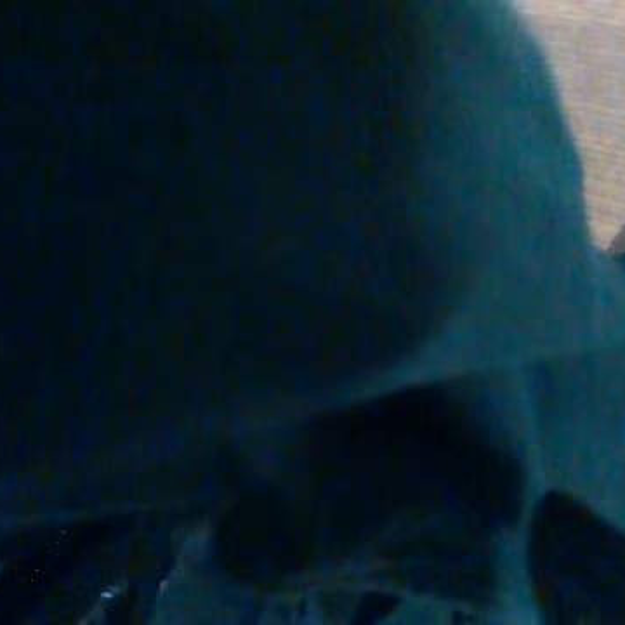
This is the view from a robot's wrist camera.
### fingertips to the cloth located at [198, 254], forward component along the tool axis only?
12.2 cm

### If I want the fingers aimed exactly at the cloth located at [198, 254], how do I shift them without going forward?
5.4 cm to the left / 0.5 cm up

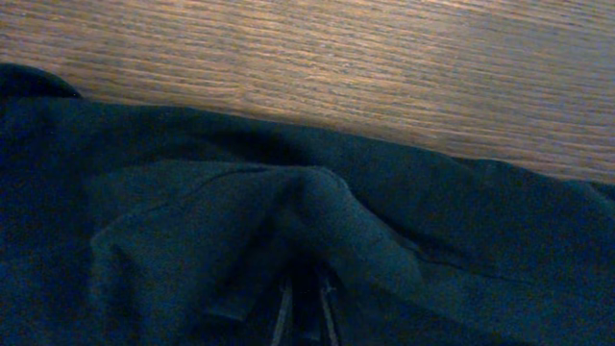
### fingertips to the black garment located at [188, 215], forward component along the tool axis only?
1.0 cm

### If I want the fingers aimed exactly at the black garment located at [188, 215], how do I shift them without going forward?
3.6 cm to the left / 1.8 cm up

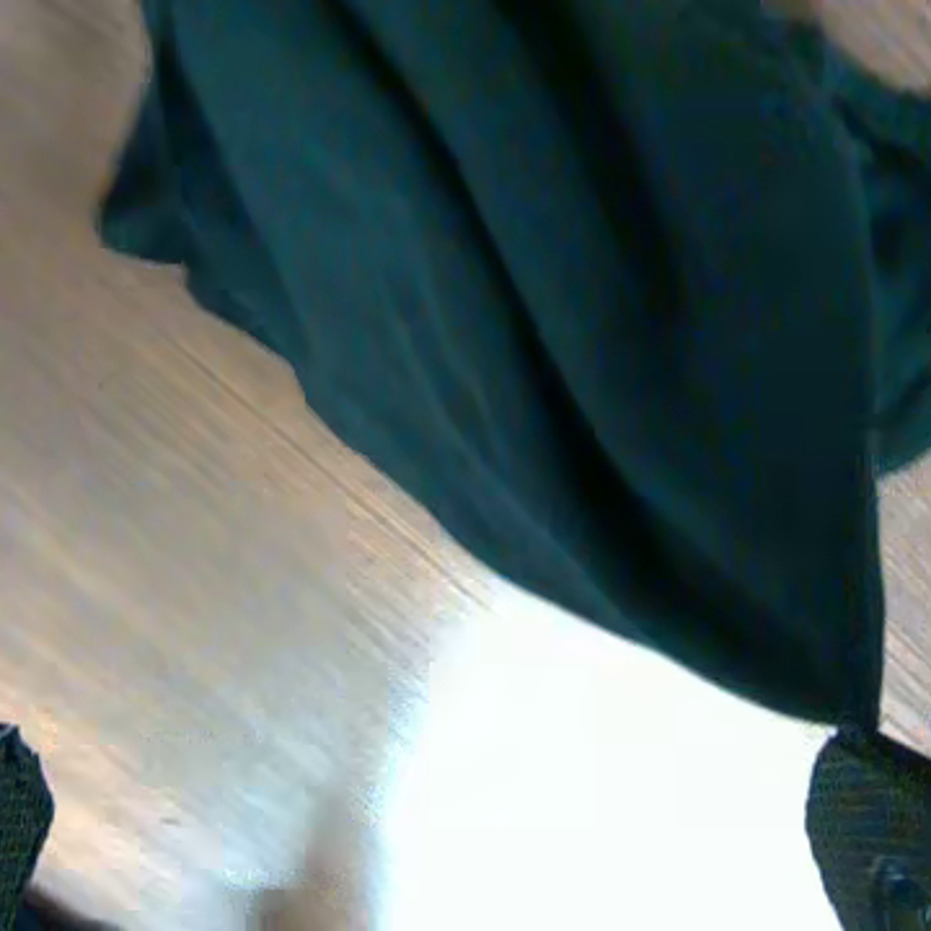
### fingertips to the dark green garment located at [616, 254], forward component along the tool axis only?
21.0 cm

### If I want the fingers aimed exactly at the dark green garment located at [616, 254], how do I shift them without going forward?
6.3 cm to the right / 1.9 cm up

